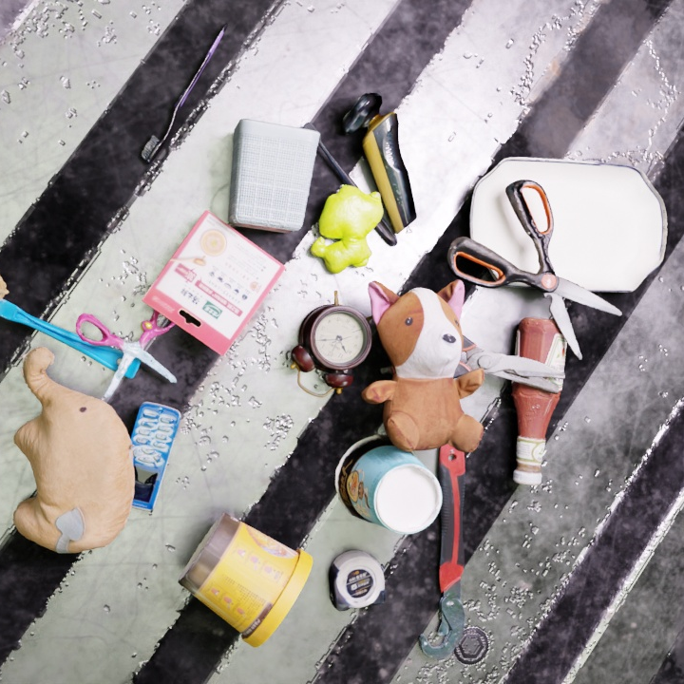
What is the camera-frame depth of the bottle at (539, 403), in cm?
107.9
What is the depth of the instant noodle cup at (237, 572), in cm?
98.4
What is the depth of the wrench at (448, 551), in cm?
108.5
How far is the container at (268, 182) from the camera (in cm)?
98.6
